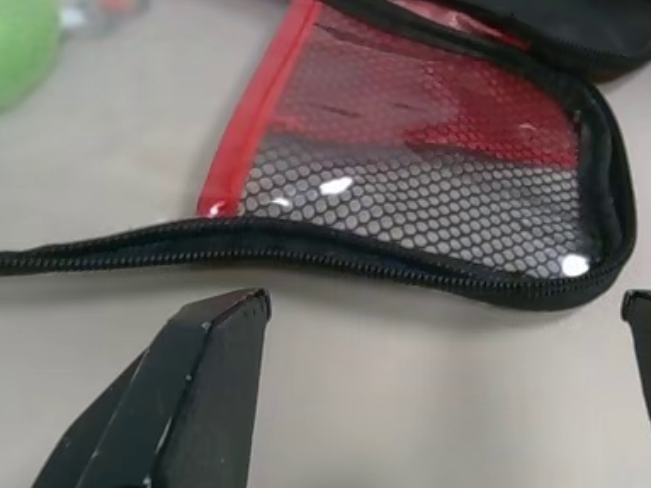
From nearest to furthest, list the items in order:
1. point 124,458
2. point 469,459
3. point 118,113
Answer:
point 124,458 < point 469,459 < point 118,113

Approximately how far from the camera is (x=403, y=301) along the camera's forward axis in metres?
0.172

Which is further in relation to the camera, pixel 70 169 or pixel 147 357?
pixel 70 169

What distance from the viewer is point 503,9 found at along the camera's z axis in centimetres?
24.9

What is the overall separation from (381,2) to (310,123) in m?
0.063

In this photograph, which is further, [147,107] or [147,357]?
[147,107]

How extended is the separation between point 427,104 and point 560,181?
4.7cm

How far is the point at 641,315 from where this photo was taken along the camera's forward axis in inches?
3.88

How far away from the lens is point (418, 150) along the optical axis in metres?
0.193

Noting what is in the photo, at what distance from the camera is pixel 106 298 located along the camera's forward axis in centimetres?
15.8

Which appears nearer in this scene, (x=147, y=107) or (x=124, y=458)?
(x=124, y=458)

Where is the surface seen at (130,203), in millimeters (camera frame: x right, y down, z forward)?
(-49, -10, 176)

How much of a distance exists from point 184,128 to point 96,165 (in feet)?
0.091

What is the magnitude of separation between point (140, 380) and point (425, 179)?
0.417 ft

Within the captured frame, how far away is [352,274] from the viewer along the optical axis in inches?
6.90

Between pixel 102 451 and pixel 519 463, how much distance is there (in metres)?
0.103

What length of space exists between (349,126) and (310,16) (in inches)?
2.15

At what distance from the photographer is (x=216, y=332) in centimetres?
7.9

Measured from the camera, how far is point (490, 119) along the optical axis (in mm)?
207

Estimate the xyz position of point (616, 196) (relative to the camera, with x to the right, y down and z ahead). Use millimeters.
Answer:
(83, -14, 185)

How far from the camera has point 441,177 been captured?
18.6cm

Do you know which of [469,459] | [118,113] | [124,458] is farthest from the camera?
[118,113]

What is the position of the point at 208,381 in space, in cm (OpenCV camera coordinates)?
(-1.3, 1.5, 7.4)
